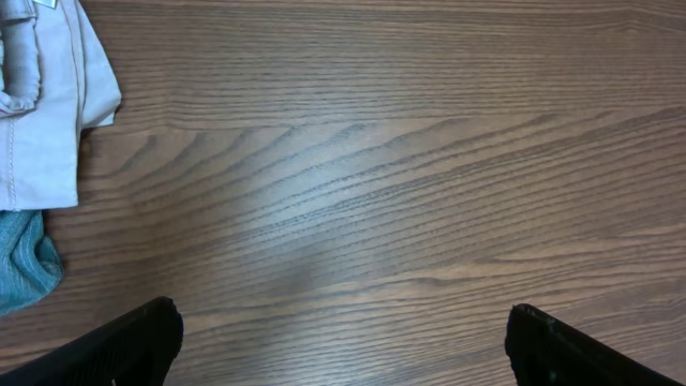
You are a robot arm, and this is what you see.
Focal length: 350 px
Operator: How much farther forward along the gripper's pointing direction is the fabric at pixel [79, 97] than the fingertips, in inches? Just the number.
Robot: 5.1
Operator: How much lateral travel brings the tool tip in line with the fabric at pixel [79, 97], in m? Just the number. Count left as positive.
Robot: 0.151
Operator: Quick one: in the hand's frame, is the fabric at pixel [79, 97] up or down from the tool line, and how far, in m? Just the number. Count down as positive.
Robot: -0.035
